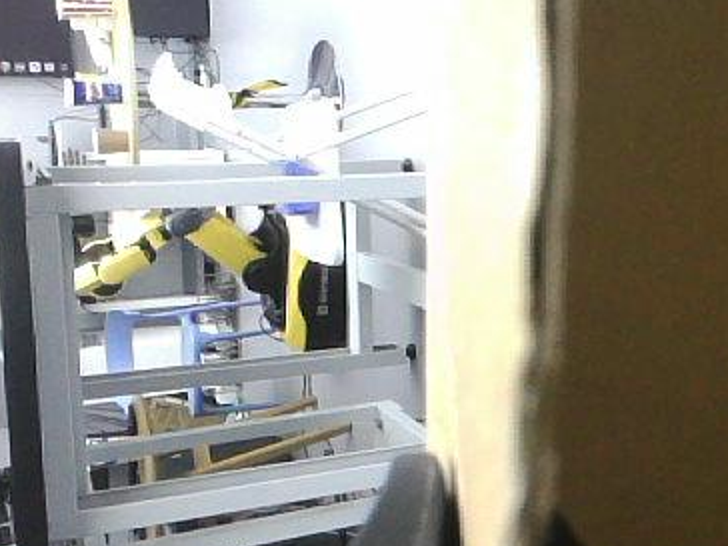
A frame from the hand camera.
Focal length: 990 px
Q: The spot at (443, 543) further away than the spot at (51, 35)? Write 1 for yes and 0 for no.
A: 0
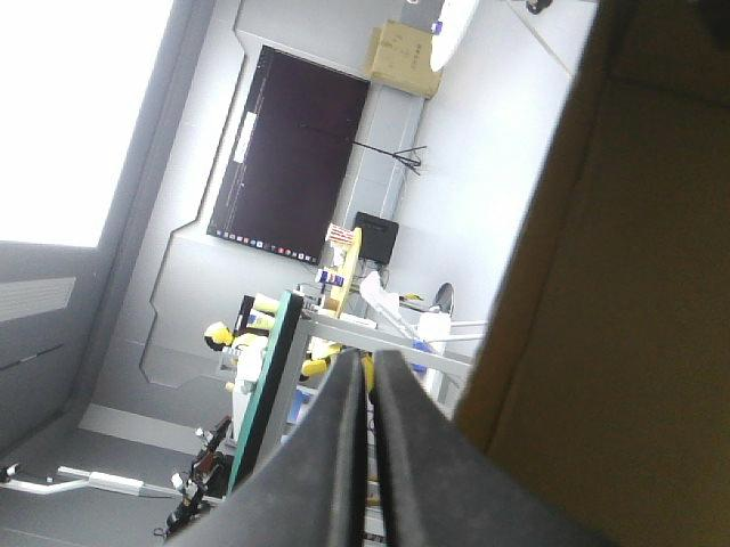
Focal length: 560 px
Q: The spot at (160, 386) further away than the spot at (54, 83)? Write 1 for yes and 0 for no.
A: 1
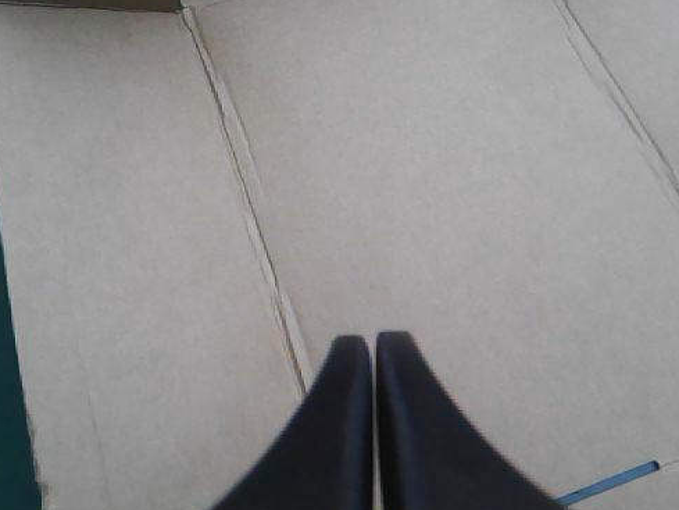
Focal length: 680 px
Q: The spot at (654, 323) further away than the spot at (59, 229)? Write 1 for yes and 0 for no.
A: 0
